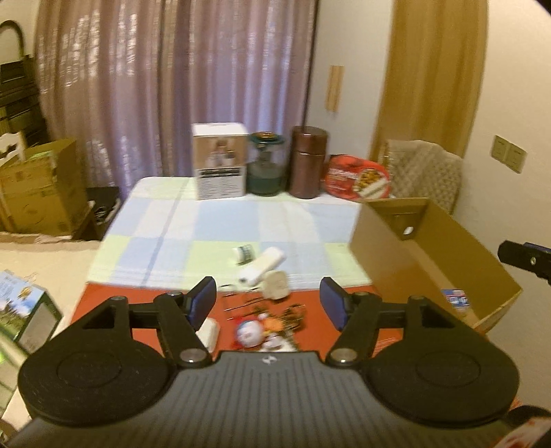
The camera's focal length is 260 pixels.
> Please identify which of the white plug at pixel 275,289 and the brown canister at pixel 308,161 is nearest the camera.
white plug
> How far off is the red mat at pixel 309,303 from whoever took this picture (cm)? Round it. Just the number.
44
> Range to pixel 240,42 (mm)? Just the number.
1215
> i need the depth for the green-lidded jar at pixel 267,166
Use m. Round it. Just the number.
0.69
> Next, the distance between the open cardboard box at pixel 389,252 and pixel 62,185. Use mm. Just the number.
1220
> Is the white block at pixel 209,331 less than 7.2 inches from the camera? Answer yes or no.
No
